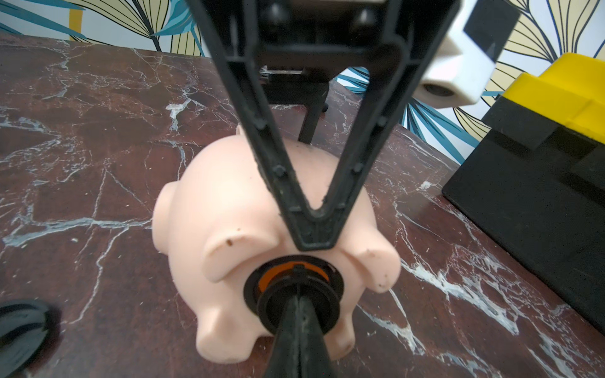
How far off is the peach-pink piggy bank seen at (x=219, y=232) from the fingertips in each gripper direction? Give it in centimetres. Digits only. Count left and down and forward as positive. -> [+3, -4, -1]
